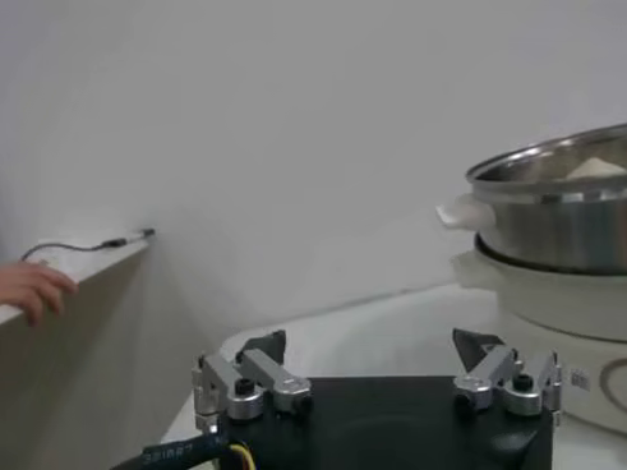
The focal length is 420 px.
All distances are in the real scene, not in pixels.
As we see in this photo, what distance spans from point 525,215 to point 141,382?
75.6 centimetres

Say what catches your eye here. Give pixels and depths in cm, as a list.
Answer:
- steamer [619, 244]: 27.2 cm

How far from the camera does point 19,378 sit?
2.730 ft

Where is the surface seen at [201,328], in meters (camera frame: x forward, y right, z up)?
(0.779, -0.202, -0.170)

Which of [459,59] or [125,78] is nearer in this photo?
[459,59]

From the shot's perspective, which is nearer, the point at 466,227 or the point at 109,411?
the point at 466,227

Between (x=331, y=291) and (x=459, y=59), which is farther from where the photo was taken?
(x=331, y=291)

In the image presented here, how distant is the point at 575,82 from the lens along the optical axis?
0.626m

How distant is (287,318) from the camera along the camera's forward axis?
2.497ft

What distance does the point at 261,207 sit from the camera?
718 mm

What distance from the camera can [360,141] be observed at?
2.228 ft

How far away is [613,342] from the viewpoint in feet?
0.990

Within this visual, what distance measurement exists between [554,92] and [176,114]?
0.604 m

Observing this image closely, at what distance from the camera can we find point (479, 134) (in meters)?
0.659

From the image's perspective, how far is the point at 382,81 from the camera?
2.146 feet

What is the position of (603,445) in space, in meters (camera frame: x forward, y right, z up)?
(0.317, 0.235, -0.170)

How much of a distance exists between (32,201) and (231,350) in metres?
0.425

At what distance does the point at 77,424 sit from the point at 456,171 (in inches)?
33.72
